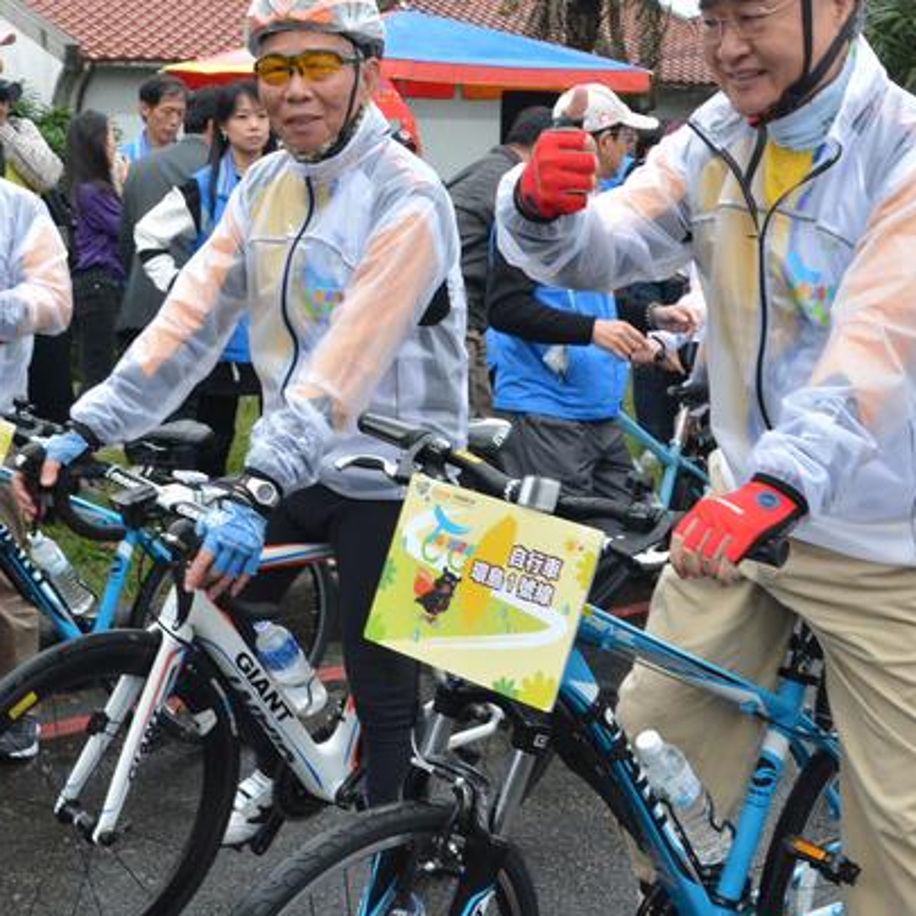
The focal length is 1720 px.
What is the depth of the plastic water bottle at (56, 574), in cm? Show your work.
Opposite edges: (29, 533), (90, 614)
Actual span ≈ 27.3 cm
Span in the image = sqrt((90 - 29)^2 + (614 - 533)^2) = 101 px
Distance from the camera = focal length * actual span / span in the image = 1720 * 27.3 / 101 = 464.9 cm
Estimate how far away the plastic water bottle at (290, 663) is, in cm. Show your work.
Opposite edges: (261, 620), (316, 716)
Actual span ≈ 23.8 cm
Span in the image = sqrt((316 - 261)^2 + (716 - 620)^2) = 111 px
Distance from the camera = focal length * actual span / span in the image = 1720 * 23.8 / 111 = 368.8 cm
